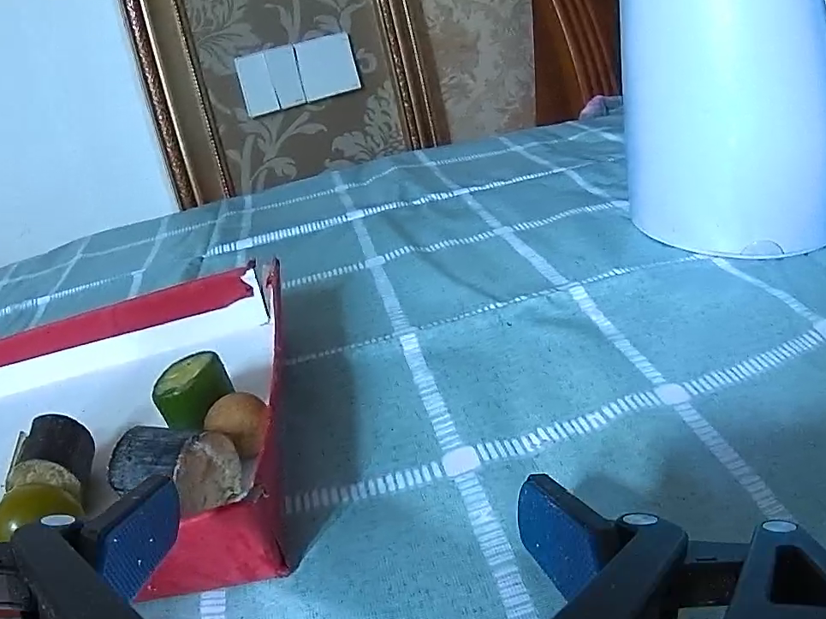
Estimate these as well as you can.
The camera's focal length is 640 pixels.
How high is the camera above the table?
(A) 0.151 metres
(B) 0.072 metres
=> A
